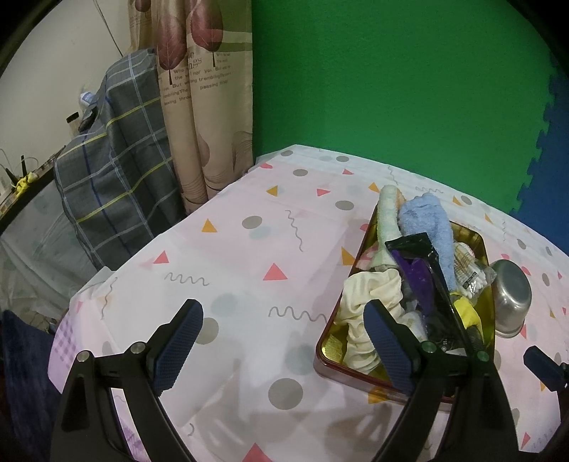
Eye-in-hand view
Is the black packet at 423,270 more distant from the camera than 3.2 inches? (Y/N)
Y

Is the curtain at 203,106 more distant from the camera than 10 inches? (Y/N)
Y

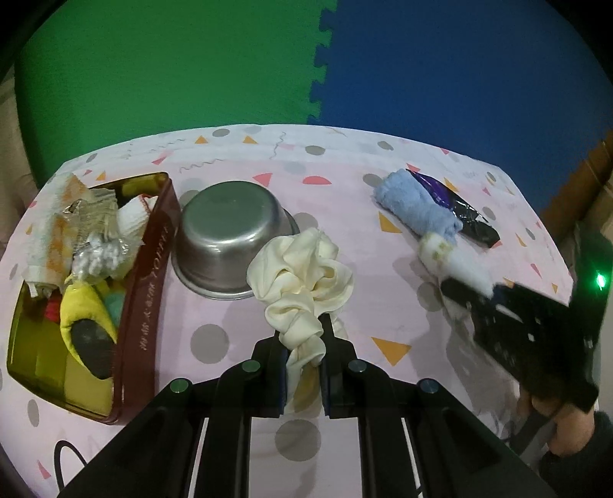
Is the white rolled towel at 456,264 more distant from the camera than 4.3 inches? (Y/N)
Y

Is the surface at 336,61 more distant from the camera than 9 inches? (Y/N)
Y

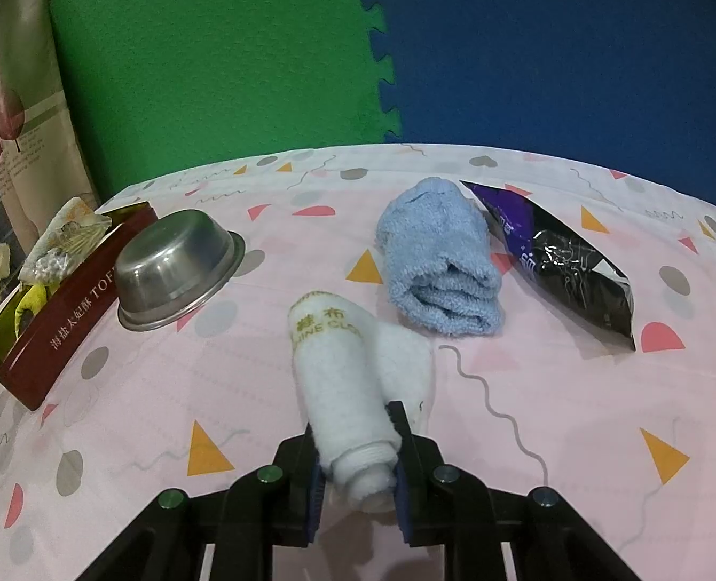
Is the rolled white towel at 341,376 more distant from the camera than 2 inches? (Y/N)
Y

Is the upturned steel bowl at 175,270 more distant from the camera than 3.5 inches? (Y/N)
Y

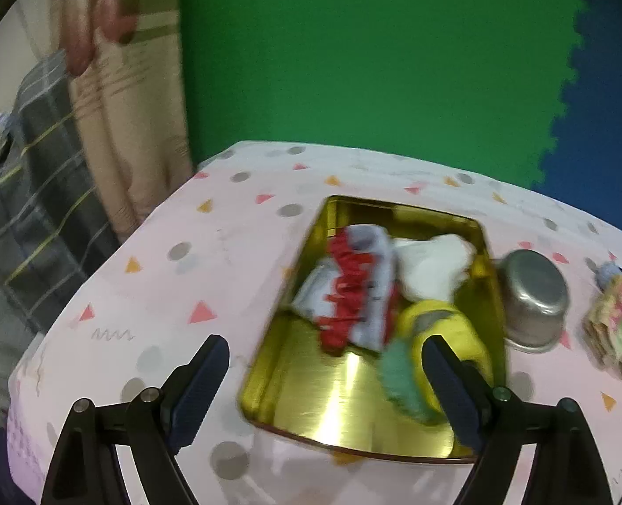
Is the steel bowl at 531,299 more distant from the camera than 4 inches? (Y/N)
Y

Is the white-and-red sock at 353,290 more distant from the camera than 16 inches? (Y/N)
N

